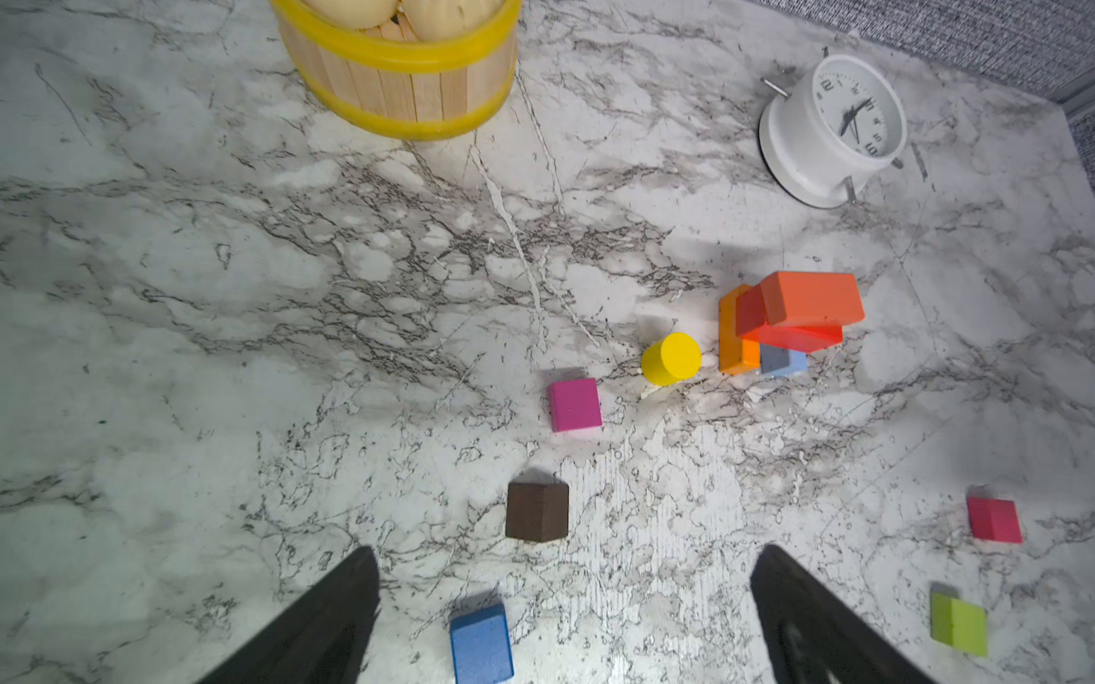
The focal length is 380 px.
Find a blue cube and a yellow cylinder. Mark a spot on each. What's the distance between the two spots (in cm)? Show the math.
Blue cube: at (481, 643), depth ~ 20.2 cm
Yellow cylinder: at (670, 358), depth ~ 25.2 cm
Gap across the image ~ 18.1 cm
Depth gap = 25.2 - 20.2 = 5.0 cm
Total distance = sqrt(gap across the image**2 + depth gap**2) = sqrt(18.1**2 + 5.0**2) = 18.8 cm
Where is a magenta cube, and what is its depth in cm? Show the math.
Position in the image: (575, 403)
Opposite edges: (550, 407), (598, 401)
Span in pixels = sqrt((598 - 550)**2 + (407 - 401)**2) = 48 px
True span ~ 3.1 cm
Distance = focal length * true span / span in pixels = 380 * 3.1 / 48 = 24.5 cm
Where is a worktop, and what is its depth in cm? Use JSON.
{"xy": [177, 297], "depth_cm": 22.1}
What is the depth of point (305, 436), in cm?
21.9
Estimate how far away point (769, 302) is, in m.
0.240
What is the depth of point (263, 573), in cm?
20.0
